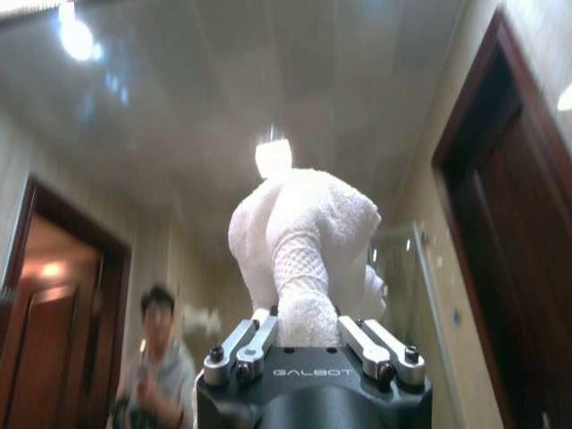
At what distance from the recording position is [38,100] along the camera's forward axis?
1.297 metres

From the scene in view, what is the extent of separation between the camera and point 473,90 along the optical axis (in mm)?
1242

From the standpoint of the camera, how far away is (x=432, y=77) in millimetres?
1486

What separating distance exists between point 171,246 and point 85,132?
29.69 inches

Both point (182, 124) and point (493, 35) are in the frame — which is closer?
point (493, 35)

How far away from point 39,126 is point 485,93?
206.5cm

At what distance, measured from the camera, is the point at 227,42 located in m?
1.219

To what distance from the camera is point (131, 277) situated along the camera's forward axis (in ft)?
6.252

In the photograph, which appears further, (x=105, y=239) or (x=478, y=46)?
(x=105, y=239)

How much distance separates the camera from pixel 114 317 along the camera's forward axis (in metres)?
1.680

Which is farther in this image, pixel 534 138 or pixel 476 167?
pixel 476 167

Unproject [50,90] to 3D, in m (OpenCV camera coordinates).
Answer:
(-1.065, -0.424, 1.266)

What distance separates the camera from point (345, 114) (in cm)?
159.6

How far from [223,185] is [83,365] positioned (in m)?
1.080

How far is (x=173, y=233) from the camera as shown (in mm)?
2049

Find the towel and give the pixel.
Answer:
(299, 237)

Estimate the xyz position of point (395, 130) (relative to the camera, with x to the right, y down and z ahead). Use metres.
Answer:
(0.633, -0.396, 1.741)

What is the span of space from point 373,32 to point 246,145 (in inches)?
31.14
